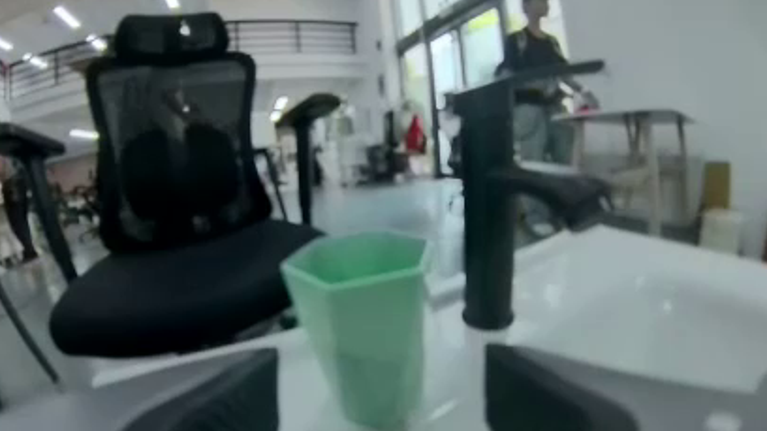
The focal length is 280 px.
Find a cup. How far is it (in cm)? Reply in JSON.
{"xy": [363, 328], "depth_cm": 10.9}
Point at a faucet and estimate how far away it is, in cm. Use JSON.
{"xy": [489, 207], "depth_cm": 17.7}
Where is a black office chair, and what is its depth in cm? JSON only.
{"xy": [181, 238], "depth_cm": 65.8}
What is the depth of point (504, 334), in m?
0.189
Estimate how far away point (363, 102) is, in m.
5.818
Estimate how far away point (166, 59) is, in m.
0.667
